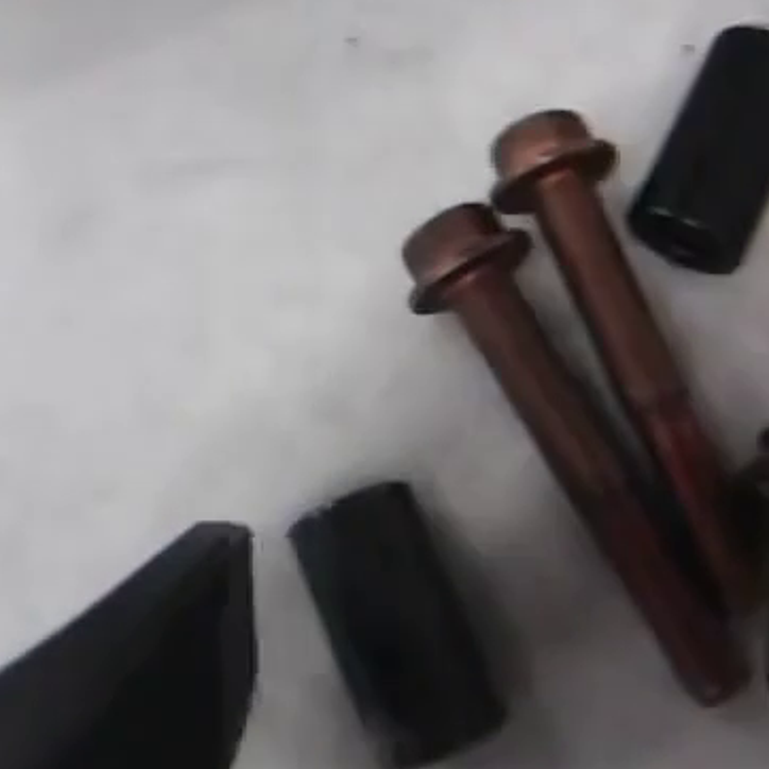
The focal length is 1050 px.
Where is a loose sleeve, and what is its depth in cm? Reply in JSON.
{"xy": [396, 623], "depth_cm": 13.4}
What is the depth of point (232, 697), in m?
0.123
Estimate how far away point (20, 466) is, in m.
0.155
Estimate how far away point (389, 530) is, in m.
0.139
